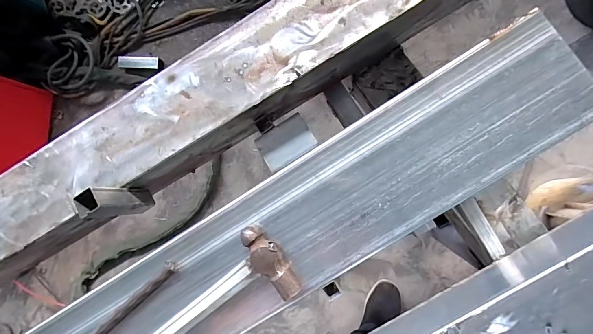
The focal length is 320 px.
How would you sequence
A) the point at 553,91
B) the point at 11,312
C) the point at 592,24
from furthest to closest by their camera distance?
the point at 11,312 > the point at 592,24 > the point at 553,91

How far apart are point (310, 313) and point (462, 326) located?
0.809 meters

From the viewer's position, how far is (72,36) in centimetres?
111.4

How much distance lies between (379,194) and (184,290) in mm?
276

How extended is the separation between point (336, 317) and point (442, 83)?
905 mm

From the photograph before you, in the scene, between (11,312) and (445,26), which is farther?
(11,312)

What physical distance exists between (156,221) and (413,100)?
101.3 centimetres

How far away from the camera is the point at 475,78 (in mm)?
389

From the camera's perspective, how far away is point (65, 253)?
1162 millimetres

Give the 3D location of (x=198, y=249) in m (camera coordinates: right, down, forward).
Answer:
(-0.127, 0.107, 0.421)

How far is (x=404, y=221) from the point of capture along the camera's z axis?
0.388m

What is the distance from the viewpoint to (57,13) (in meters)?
1.163

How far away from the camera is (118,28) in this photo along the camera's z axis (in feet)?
3.849

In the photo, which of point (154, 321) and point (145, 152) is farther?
point (154, 321)

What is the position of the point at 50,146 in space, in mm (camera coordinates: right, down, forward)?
(-301, -25, 398)

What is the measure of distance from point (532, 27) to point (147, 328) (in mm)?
606

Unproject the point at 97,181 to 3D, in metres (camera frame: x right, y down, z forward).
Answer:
(-0.240, 0.017, 0.393)

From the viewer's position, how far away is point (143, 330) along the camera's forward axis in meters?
0.422

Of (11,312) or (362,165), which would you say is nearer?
(362,165)

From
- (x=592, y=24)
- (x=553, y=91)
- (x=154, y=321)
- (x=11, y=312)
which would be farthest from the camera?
(x=11, y=312)

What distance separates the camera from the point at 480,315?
1.102ft

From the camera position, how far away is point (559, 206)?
2.180ft

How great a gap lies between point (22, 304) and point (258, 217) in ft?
4.261
